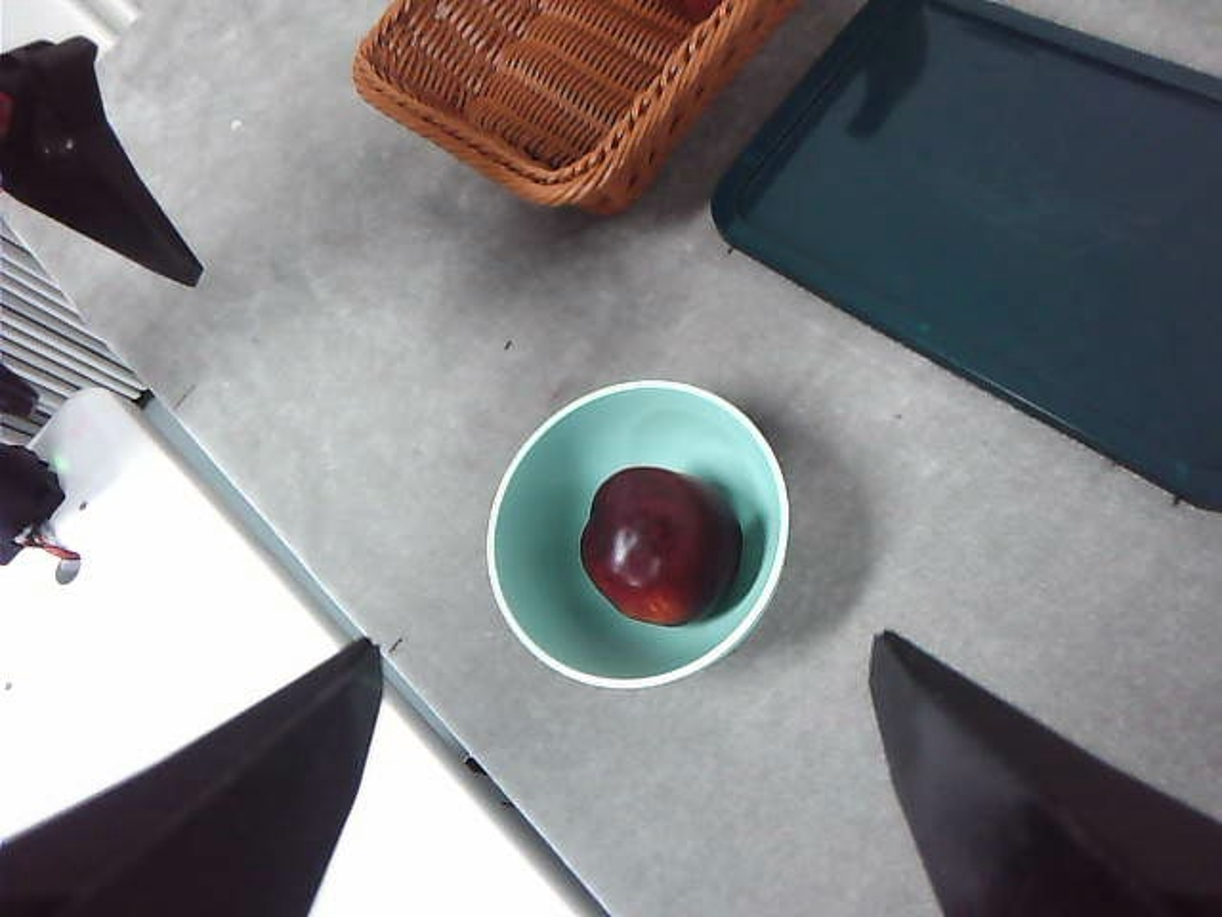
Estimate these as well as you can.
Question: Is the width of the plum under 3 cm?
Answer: No

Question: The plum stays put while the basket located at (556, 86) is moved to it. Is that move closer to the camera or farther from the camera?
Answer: Closer

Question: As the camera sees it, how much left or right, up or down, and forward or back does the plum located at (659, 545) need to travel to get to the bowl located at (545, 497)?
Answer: Left by 5 cm / up by 2 cm / forward by 4 cm

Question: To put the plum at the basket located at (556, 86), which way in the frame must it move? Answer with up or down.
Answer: Up

